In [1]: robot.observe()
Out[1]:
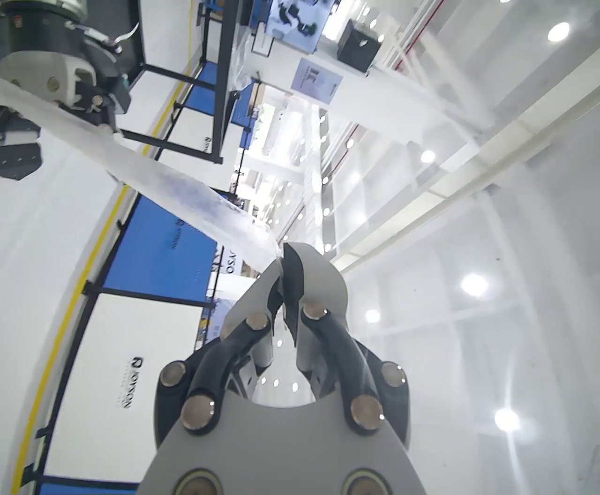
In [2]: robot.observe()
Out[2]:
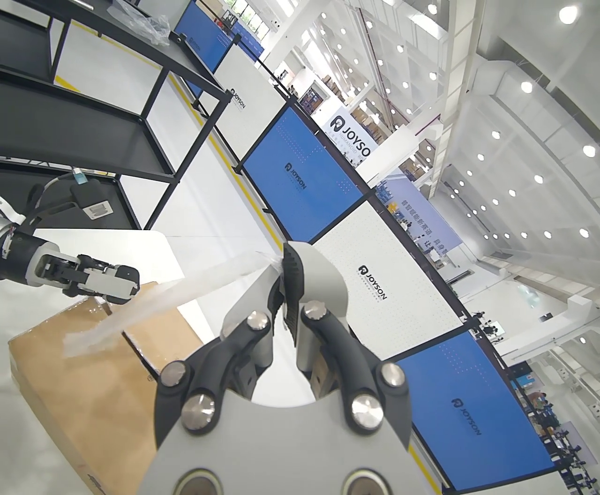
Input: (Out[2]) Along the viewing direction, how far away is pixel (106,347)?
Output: about 0.35 metres
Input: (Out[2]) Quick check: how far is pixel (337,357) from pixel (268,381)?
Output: about 1.51 metres
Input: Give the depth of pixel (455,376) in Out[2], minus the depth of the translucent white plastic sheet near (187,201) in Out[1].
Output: 1.78 metres
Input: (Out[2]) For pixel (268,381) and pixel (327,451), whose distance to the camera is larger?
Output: pixel (268,381)
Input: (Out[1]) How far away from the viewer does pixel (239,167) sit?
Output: about 3.06 metres
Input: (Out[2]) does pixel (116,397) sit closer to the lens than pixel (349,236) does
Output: yes
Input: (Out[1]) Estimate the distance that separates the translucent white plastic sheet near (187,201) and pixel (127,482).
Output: about 2.46 metres
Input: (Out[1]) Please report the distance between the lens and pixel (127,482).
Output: about 1.55 metres
